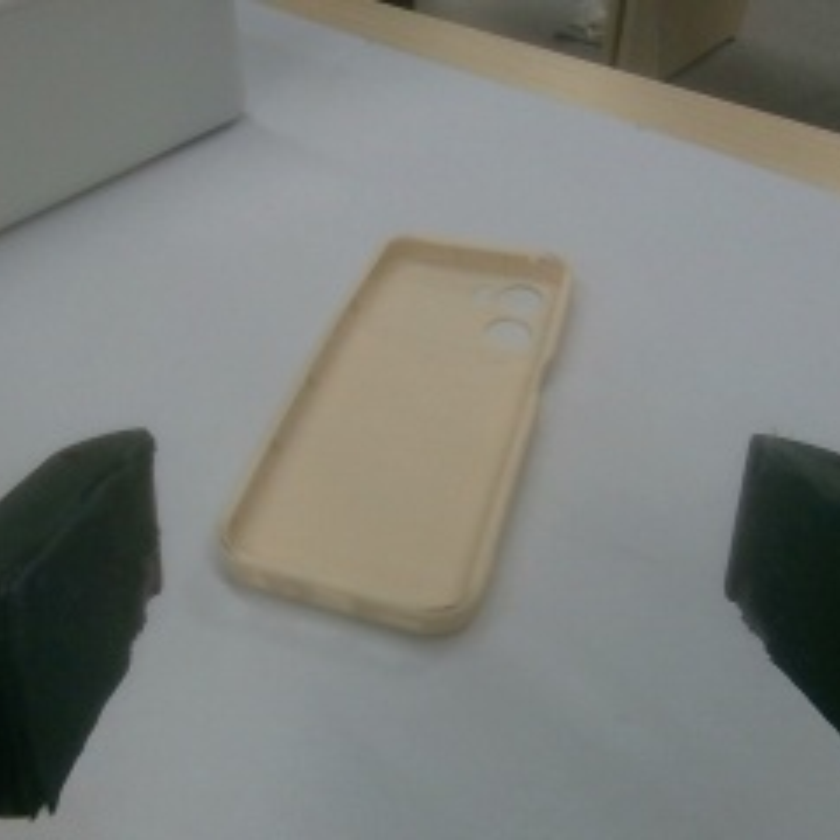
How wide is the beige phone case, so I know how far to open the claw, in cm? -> I'd say 8.4 centimetres.
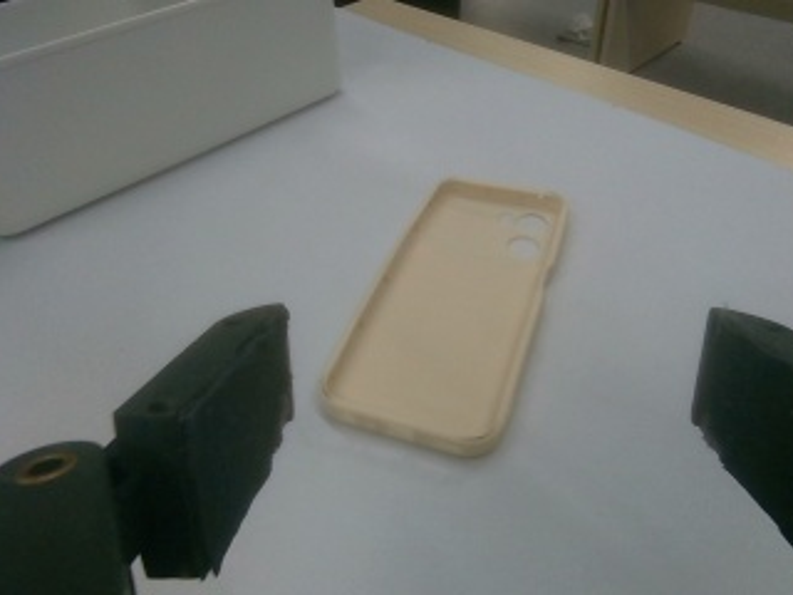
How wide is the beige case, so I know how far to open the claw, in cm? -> I'd say 8.4 centimetres.
